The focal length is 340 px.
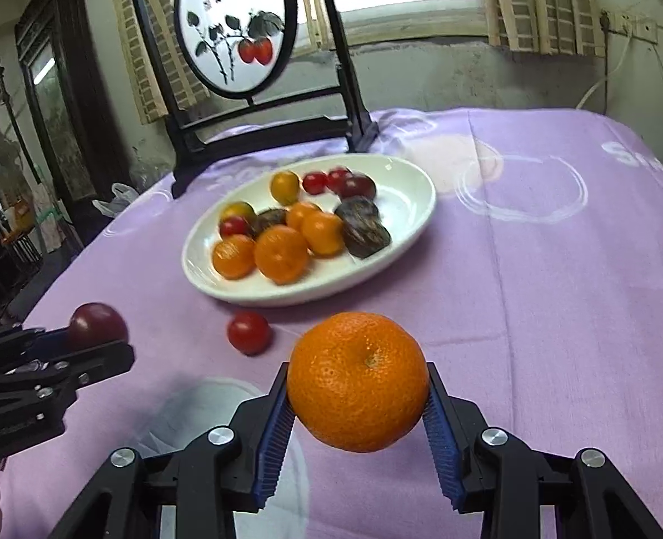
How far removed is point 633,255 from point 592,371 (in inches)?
5.14

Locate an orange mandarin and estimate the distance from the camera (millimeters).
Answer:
(358,379), 93 millimeters

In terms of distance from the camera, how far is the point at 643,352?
14.5 centimetres

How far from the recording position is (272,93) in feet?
3.662

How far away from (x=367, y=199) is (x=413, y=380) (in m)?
0.253

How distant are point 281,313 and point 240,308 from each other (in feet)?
0.139

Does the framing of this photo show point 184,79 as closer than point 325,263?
No

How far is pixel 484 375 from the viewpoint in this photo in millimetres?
184

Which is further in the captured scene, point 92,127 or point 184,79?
point 92,127

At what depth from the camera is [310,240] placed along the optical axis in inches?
11.37

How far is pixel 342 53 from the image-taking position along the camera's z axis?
0.413 metres

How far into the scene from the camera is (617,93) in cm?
67.7

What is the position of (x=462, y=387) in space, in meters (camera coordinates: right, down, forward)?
(0.077, 0.070, 0.183)

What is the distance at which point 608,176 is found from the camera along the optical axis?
28.6cm

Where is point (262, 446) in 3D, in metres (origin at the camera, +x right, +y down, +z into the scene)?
(-0.018, 0.043, 0.076)

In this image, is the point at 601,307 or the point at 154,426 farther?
the point at 154,426

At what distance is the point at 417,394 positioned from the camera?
95 mm

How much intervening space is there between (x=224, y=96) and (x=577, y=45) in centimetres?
85.8
